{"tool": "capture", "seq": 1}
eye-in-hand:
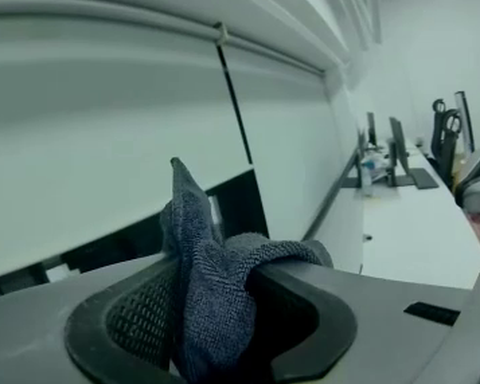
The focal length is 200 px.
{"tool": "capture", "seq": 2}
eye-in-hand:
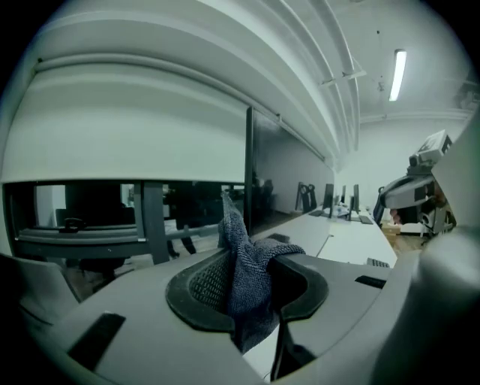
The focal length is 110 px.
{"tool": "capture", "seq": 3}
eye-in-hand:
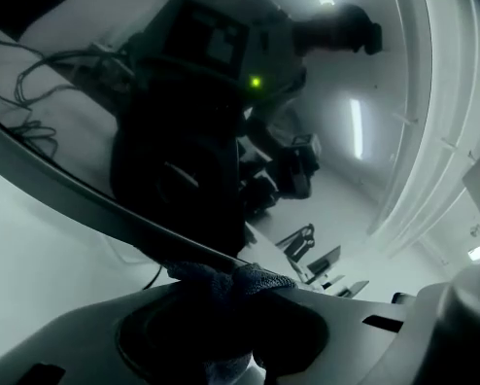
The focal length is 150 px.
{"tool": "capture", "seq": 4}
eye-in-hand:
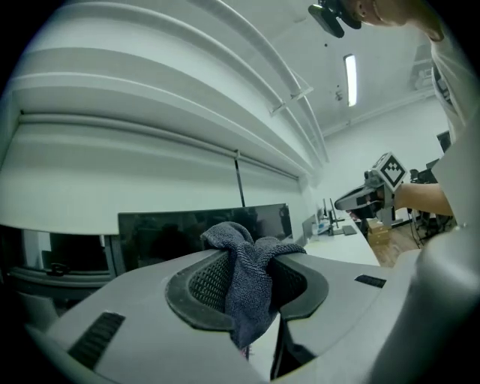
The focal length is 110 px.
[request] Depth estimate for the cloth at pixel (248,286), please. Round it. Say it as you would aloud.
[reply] eight centimetres
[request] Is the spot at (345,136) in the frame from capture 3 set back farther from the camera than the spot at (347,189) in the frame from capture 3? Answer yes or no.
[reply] no
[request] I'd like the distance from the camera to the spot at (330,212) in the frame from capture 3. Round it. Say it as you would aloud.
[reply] one hundred sixteen centimetres
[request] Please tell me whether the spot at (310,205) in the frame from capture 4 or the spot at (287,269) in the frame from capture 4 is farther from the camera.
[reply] the spot at (310,205) in the frame from capture 4
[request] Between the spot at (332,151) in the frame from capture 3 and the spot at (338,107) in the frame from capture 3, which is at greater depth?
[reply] the spot at (332,151) in the frame from capture 3
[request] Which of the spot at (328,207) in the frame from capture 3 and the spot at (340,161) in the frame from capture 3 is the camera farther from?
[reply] the spot at (328,207) in the frame from capture 3
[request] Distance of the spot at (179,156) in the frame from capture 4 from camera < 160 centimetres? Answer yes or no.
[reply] yes
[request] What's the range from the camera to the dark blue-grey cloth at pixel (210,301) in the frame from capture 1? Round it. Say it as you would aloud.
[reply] eight centimetres
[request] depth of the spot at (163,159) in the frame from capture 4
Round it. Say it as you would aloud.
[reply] fifty-eight centimetres
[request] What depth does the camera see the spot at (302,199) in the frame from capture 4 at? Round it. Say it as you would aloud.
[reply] two hundred twenty-one centimetres
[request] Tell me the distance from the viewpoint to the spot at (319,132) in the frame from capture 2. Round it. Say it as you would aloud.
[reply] one hundred eighteen centimetres
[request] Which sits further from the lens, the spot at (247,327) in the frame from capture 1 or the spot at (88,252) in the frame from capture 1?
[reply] the spot at (88,252) in the frame from capture 1
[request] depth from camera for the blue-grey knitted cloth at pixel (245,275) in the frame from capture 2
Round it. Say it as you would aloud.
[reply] eight centimetres
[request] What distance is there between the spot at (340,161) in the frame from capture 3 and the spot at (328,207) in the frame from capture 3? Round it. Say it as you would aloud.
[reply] thirty-eight centimetres
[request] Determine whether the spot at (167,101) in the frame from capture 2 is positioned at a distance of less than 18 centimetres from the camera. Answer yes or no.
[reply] no
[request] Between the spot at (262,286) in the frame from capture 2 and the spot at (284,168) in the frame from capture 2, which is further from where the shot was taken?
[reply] the spot at (284,168) in the frame from capture 2
